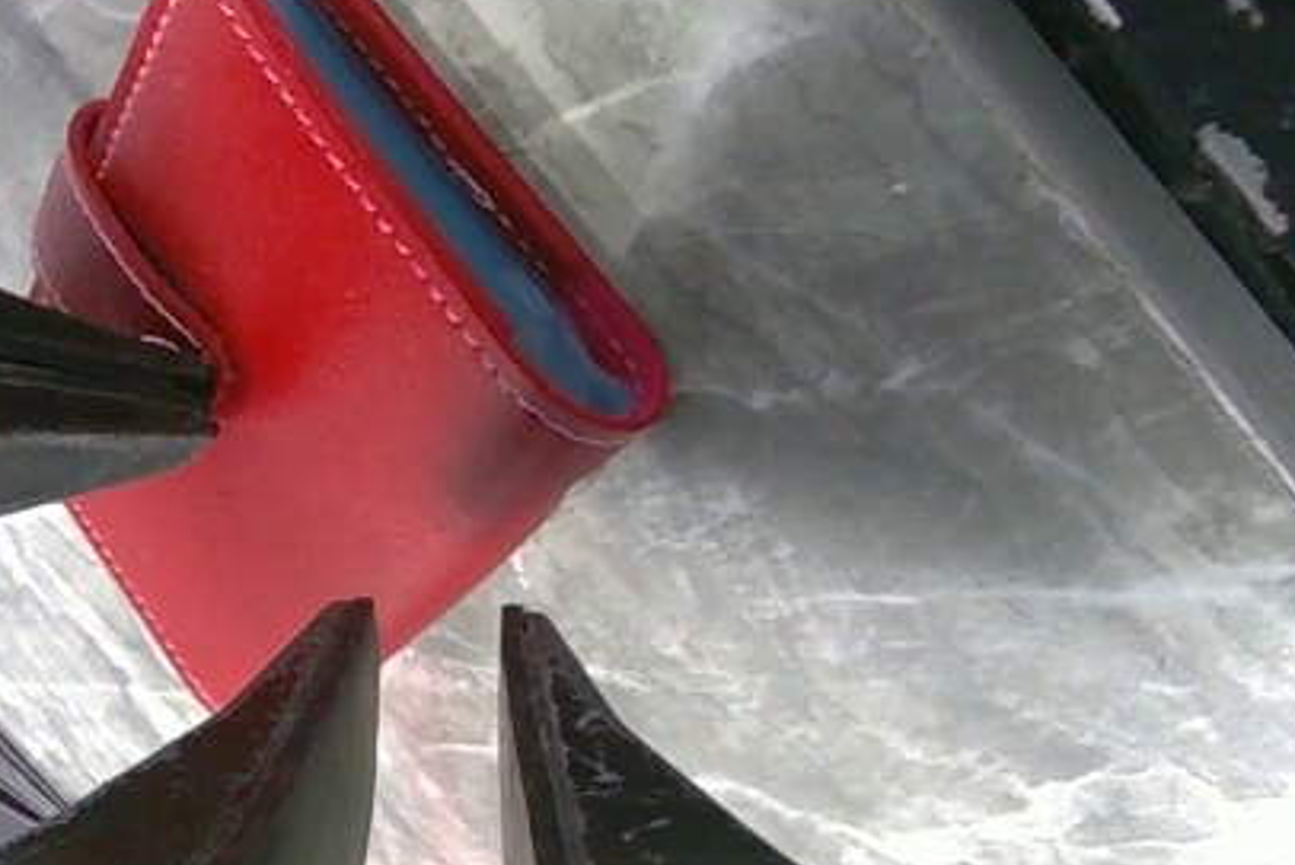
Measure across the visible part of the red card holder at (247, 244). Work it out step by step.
Actual size ≈ 8.0 cm
Opposite edges: (84, 108), (480, 576)
Apparent size = √((480 - 84)² + (576 - 108)²) = 613 px
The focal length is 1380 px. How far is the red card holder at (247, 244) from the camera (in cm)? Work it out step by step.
Depth = focal length × actual size / apparent size = 1380 × 8.0 / 613 = 18.0 cm
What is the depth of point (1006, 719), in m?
0.145
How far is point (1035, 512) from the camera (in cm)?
13.3
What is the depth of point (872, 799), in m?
0.163
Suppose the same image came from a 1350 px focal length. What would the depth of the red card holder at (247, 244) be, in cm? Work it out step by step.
Depth = focal length × actual size / apparent size = 1350 × 8.0 / 613 = 17.6 cm
